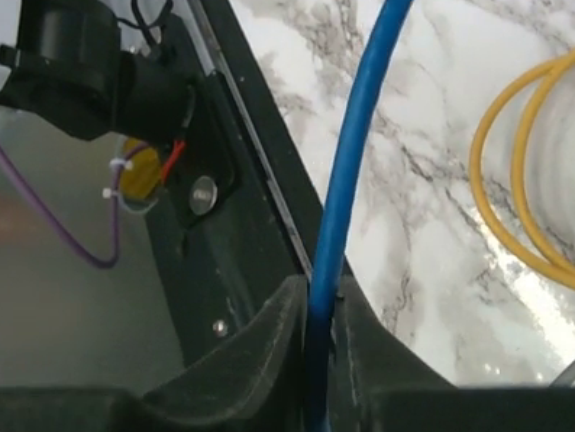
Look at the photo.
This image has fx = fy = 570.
nearer item, the spot at <128, 176> vs the spot at <423, 155>	spot at <423, 155>
nearer item, the spot at <352, 238> vs the spot at <271, 61>	spot at <352, 238>
nearer item, the spot at <322, 136> vs the spot at <18, 380>	spot at <322, 136>
